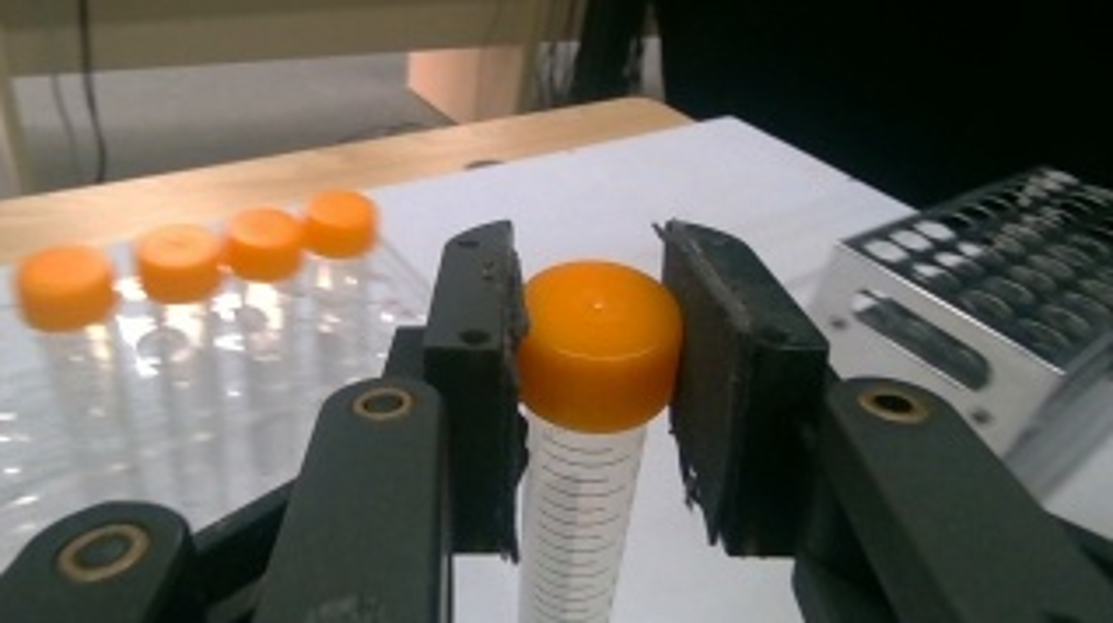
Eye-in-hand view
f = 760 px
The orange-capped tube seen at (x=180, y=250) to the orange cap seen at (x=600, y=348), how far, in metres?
about 0.132 metres

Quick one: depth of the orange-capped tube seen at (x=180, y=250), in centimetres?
about 18.8 centimetres

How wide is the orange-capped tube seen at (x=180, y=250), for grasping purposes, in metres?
about 0.019 metres

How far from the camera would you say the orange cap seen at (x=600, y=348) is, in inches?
about 3.8 inches

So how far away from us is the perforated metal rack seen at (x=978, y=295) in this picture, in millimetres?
about 326 millimetres

